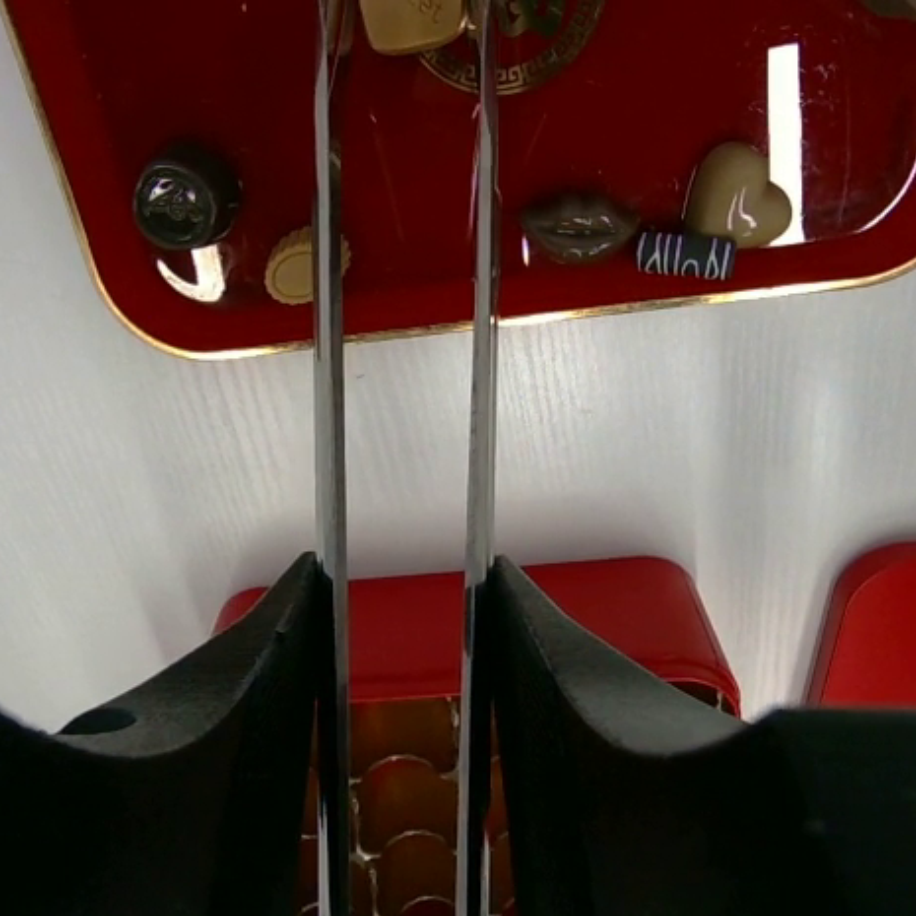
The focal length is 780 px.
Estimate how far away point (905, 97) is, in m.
0.200
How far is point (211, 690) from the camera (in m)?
0.082
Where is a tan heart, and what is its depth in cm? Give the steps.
Pixel: (731, 201)
Opposite edges: (693, 178), (790, 212)
Span in the image = sqrt((790 - 693)^2 + (212 - 178)^2) = 103 px
Actual span: about 2.8 cm
Depth = focal length * actual span / span in the image = 780 * 2.8 / 103 = 21.2 cm
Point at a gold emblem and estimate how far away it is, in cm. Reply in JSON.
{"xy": [548, 30], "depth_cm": 19.6}
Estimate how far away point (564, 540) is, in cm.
27.7
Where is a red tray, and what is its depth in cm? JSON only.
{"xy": [899, 117], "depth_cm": 20.2}
